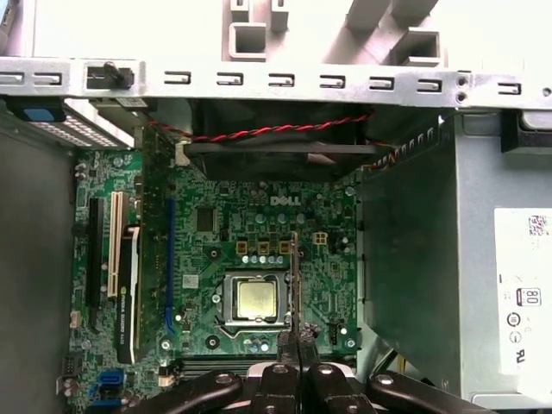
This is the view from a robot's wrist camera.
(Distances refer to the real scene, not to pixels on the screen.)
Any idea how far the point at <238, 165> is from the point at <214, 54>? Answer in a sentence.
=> It comes to 17 centimetres.
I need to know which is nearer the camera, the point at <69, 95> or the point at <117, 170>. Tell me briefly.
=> Looks like the point at <69, 95>.
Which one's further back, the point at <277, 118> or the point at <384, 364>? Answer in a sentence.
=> I think the point at <384, 364>.
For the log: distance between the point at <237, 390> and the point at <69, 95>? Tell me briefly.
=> About 13 centimetres apart.
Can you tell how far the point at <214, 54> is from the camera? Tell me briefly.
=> Looks like 32 centimetres.
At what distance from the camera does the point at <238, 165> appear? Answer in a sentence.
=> That's 21 centimetres.
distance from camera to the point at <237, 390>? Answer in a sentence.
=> The depth is 10 centimetres.
